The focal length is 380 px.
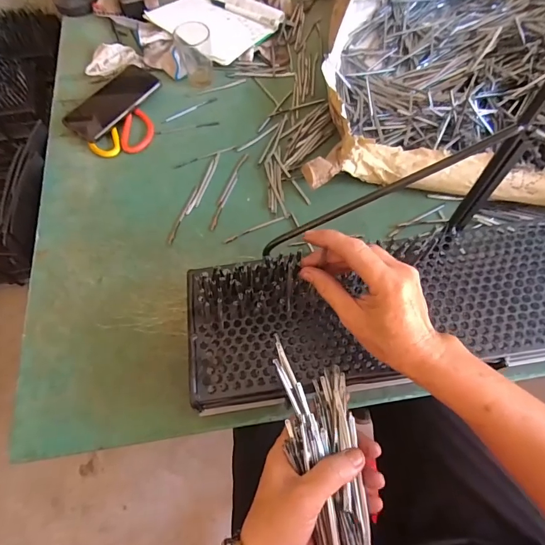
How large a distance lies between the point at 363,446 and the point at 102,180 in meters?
0.526

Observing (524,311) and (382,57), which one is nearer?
(524,311)

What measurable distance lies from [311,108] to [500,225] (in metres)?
0.343

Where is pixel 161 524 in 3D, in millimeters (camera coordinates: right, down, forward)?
(-262, 598, 905)

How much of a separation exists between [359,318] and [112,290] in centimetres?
35.1

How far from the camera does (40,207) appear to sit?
570mm

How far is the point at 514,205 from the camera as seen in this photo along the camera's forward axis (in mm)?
537

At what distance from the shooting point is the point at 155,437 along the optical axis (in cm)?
43.2

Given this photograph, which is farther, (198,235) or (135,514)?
(135,514)

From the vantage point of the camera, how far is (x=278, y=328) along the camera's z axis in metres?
0.385

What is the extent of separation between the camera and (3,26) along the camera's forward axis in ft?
3.100

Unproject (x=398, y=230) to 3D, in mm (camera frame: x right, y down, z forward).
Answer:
(175, -58, 532)

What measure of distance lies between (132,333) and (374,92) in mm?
515

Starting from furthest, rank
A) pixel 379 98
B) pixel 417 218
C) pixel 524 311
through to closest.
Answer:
pixel 379 98 > pixel 417 218 > pixel 524 311

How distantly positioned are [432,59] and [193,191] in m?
0.473

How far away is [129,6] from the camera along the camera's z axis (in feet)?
2.384

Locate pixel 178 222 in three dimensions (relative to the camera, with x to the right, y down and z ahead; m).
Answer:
(-0.135, -0.073, 0.551)

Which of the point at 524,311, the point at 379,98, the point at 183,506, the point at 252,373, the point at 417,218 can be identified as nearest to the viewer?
the point at 252,373

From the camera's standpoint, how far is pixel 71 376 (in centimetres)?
45.9

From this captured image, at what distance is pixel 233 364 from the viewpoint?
373mm

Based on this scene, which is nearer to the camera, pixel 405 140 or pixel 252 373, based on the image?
pixel 252 373

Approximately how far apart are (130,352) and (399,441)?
1.232ft

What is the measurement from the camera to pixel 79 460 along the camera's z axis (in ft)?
3.259
